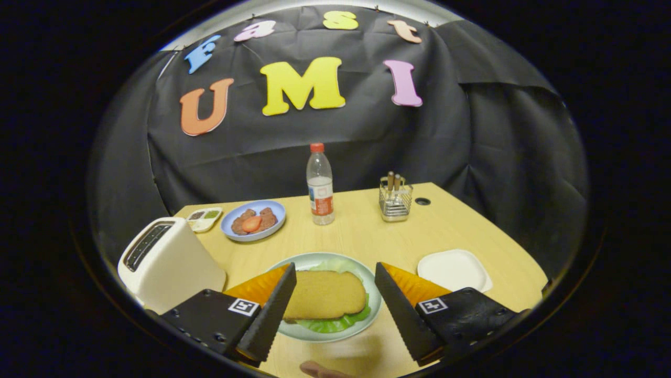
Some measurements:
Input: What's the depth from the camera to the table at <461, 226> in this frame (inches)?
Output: 15.1 inches
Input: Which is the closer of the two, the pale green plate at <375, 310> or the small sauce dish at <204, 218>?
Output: The pale green plate
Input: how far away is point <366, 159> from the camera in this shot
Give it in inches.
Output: 30.3 inches
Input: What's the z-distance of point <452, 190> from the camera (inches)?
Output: 34.1 inches
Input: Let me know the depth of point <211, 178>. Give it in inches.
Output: 25.4 inches
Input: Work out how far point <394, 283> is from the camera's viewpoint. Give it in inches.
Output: 3.9 inches
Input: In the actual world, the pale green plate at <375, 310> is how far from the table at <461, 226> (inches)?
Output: 14.7 inches
